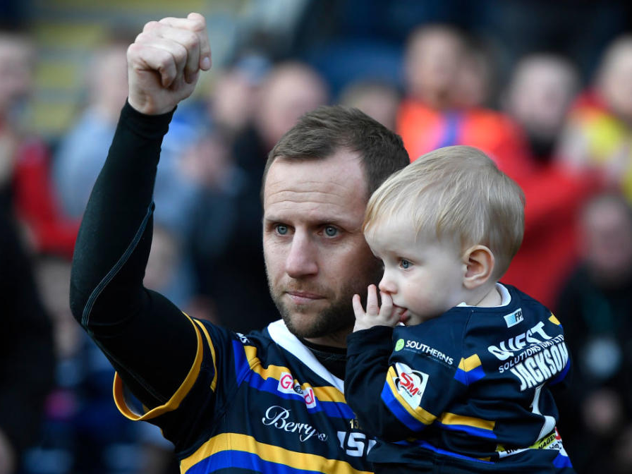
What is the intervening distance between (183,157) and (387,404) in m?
8.32

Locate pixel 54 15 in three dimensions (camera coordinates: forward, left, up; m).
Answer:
(22.27, 2.98, 2.52)

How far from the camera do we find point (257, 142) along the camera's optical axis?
11087mm

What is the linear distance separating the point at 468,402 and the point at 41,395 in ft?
14.1

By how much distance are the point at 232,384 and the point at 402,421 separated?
80 cm

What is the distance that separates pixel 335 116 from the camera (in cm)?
576

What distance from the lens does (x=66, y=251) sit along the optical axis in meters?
11.4

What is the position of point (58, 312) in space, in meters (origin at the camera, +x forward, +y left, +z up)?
(11.16, 1.47, -0.43)

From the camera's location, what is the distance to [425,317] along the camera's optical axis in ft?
15.9

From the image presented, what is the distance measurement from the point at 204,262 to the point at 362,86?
1.46 metres

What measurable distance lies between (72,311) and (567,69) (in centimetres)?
750

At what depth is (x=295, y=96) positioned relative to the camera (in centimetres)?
1100

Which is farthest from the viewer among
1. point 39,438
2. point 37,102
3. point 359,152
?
point 37,102

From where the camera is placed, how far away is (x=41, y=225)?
11.4m

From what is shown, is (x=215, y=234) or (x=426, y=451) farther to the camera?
(x=215, y=234)

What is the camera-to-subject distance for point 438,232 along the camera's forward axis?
4679 millimetres

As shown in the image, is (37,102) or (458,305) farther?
(37,102)

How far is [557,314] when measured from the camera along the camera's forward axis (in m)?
10.7

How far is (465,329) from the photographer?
456 centimetres

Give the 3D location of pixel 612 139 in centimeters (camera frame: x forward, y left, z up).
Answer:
(1207, -183, 60)

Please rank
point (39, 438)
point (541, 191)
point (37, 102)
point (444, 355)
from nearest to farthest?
point (444, 355) → point (39, 438) → point (541, 191) → point (37, 102)

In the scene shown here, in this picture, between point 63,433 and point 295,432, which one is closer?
point 295,432

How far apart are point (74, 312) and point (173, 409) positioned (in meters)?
0.45
